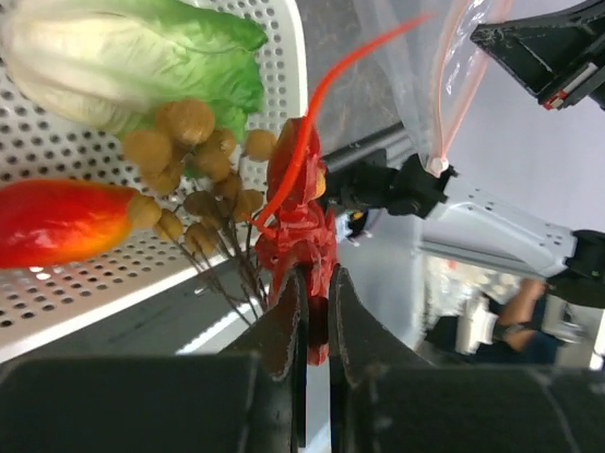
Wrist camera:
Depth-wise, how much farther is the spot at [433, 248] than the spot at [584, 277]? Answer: 0.440m
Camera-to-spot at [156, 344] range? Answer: 0.433m
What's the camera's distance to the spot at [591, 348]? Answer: 0.979m
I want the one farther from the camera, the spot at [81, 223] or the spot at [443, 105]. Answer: The spot at [443, 105]
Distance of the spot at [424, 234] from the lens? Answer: 0.999m
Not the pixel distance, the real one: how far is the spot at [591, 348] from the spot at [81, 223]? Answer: 1.121m
